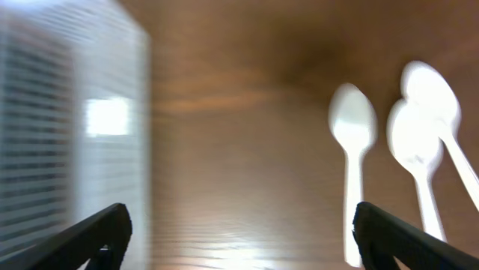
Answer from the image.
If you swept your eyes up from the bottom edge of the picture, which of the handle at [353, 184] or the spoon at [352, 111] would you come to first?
The handle
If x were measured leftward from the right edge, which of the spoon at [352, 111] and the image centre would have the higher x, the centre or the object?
The centre
